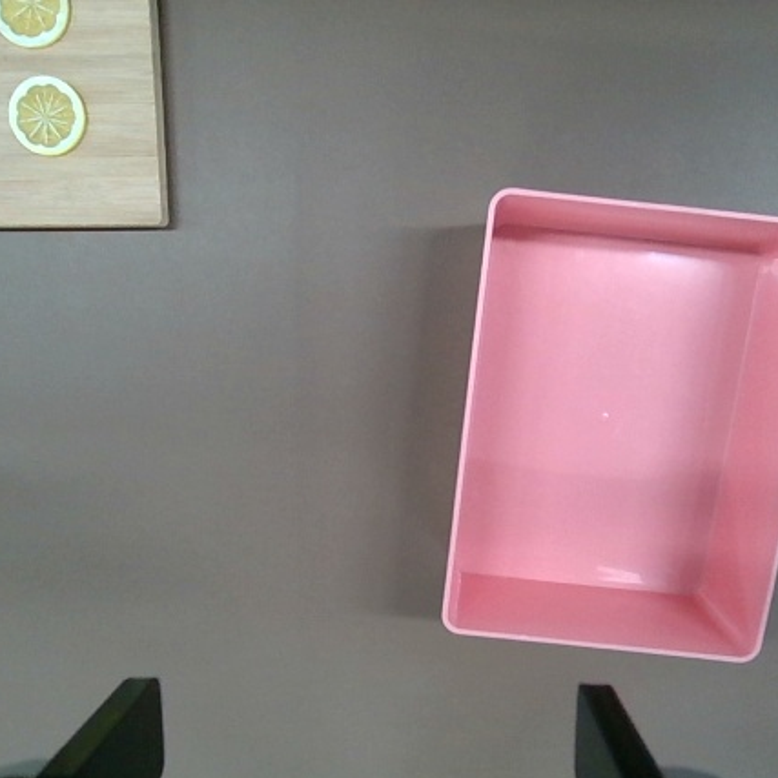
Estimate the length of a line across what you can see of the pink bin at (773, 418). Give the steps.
Real span ≈ 32.5 cm
Edges: (618, 649), (668, 206)
Apparent span = √((668 - 618)² + (649 - 206)²) = 446 px
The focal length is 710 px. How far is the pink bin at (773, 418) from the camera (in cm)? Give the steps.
Depth = focal length × real span / apparent span = 710 × 32.5 / 446 = 51.7 cm
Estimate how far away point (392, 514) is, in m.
0.618
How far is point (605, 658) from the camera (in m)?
0.637
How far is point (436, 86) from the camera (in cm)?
55.2
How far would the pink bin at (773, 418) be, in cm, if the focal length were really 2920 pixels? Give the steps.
Depth = focal length × real span / apparent span = 2920 × 32.5 / 446 = 212.8 cm
